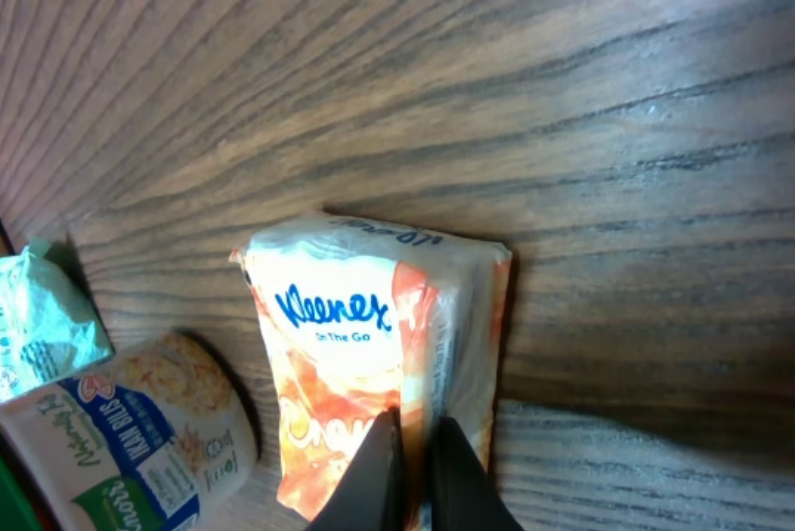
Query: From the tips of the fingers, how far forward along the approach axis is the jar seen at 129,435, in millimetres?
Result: 35
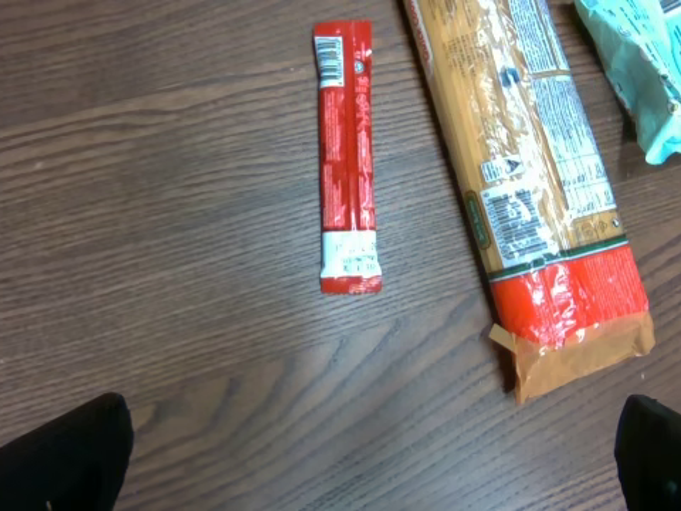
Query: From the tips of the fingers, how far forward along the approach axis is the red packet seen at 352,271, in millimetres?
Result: 151
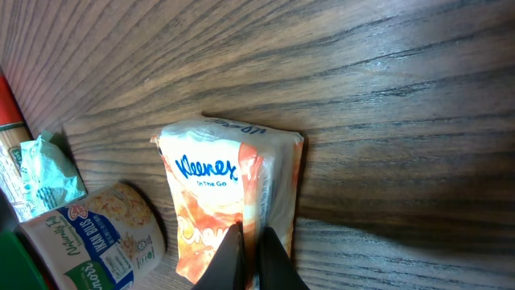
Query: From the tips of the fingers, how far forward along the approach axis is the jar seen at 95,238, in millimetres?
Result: 36
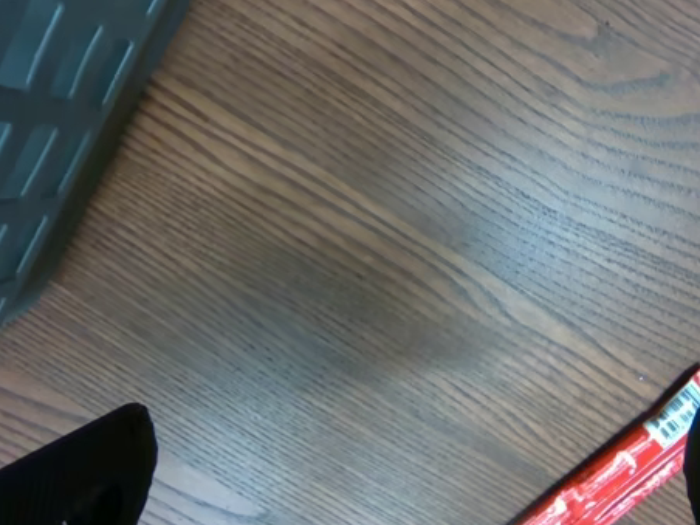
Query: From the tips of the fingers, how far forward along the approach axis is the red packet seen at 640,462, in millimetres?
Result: 103
